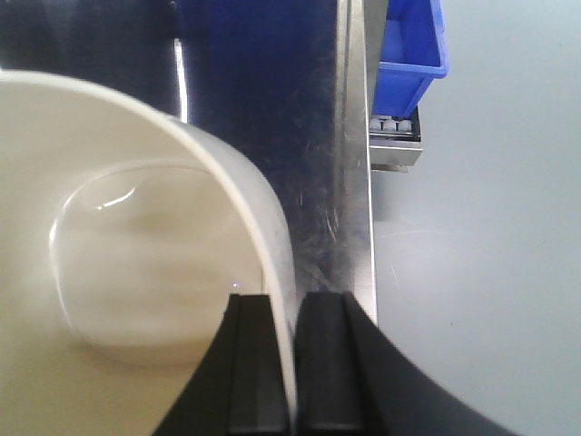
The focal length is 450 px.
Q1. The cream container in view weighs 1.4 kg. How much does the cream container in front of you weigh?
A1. 1.4 kg

Q2. Where along the depth axis is the spot at pixel (437, 403), counting from the camera? (Unit: inches)
A2. Roughly 2.7 inches

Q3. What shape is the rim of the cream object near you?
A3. Curved and rounded

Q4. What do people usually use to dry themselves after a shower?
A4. A towel

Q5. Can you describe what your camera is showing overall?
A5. A cream container with a rounded rim fills much of the left side, close to my camera, with my dark gripper at the bottom edge. Behind it is a dark, shiny surface with a metal edge. To the right there is a plain grey area, with a blue plastic container near the top.

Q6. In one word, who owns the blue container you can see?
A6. Unknown

